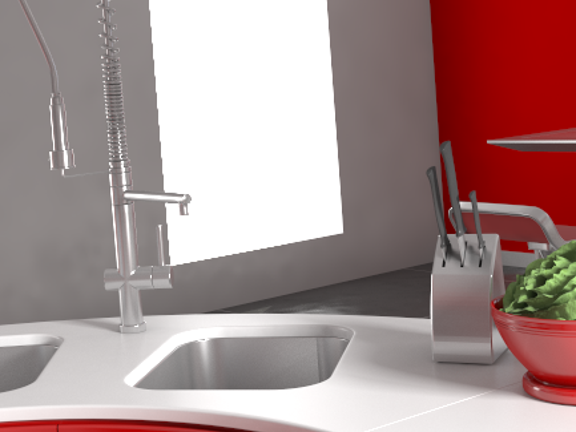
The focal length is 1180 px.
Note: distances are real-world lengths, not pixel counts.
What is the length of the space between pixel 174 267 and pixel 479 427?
5.13m

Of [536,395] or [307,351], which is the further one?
[307,351]

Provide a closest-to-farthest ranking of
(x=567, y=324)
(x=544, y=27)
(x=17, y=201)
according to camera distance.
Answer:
1. (x=567, y=324)
2. (x=17, y=201)
3. (x=544, y=27)

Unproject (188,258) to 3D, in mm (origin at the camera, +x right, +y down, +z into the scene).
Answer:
(-570, 243, 6734)

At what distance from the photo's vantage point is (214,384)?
2.14 meters

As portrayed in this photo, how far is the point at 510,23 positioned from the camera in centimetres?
731

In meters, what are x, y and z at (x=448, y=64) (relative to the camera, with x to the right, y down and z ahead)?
(1.03, -0.98, 7.71)

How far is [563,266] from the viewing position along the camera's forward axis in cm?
160

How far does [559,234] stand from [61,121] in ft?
7.33

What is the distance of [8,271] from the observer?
5.87 meters

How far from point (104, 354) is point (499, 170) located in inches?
229

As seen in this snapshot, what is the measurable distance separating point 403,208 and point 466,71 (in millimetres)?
954

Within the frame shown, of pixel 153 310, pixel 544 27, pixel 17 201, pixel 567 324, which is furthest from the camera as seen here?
pixel 544 27

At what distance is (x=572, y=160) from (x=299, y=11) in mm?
1854

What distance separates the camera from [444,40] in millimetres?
7712

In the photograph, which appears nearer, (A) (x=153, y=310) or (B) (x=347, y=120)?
(A) (x=153, y=310)

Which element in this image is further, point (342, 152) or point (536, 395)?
point (342, 152)

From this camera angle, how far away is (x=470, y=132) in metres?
7.67

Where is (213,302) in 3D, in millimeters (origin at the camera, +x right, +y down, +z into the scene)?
(-425, 490, 6727)

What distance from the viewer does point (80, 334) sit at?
214cm

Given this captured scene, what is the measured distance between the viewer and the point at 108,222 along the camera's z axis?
6239 mm

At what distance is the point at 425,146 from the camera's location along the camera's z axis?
779 centimetres

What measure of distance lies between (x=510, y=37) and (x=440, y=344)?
5.78 meters
